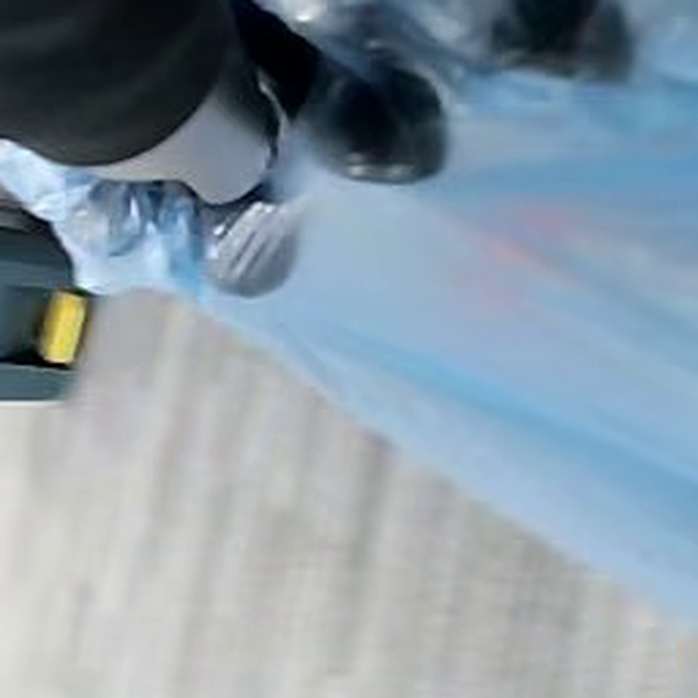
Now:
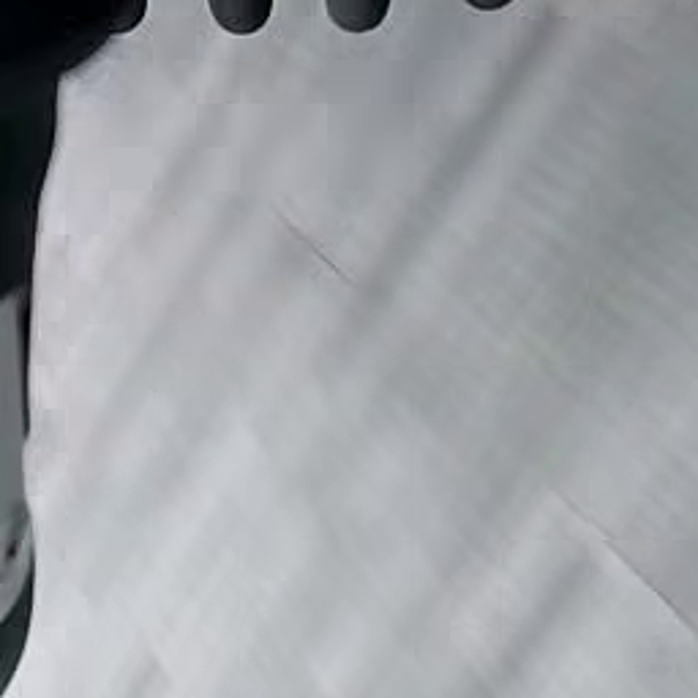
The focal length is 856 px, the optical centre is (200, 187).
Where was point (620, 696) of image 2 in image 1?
out of view
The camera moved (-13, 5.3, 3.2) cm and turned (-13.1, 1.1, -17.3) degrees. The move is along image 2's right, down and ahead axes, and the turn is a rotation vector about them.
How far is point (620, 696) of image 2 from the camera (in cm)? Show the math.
Same point in image 1: out of view, so can't triangulate
Depth by eye ≈ 56.8 cm
